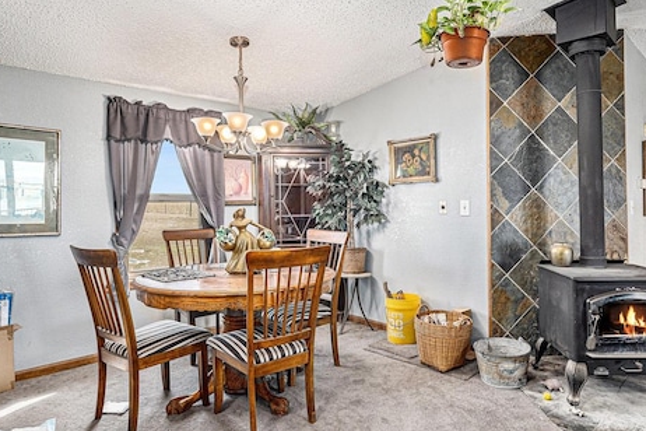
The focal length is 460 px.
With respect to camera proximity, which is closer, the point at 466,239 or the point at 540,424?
the point at 540,424

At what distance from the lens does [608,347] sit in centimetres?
250

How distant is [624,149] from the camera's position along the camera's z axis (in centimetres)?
324

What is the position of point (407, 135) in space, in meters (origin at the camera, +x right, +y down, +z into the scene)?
(0.76, -0.72, 3.98)

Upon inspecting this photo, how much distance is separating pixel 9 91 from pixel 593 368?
4145 mm

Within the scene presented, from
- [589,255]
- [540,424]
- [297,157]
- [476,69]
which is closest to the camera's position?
[540,424]

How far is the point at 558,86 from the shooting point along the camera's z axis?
3223 mm

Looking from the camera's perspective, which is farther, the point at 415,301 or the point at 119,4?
the point at 415,301

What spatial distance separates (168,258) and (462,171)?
8.09 ft

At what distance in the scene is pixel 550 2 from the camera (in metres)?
2.78

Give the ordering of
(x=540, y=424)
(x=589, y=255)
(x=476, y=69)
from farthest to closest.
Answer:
(x=476, y=69) → (x=589, y=255) → (x=540, y=424)

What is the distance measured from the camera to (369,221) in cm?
421

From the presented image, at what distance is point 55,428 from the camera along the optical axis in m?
2.61

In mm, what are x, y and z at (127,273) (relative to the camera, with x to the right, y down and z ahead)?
(-1563, 460, 3874)

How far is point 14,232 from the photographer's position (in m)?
3.34

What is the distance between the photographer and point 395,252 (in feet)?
13.6

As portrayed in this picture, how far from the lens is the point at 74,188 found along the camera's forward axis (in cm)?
360

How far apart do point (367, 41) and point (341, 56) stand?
307mm

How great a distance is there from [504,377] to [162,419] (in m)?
2.02

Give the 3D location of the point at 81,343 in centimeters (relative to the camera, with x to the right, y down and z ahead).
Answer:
(-179, 95, 364)

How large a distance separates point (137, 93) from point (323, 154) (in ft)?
5.51

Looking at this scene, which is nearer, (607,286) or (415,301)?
(607,286)

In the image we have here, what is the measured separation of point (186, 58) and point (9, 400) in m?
2.46
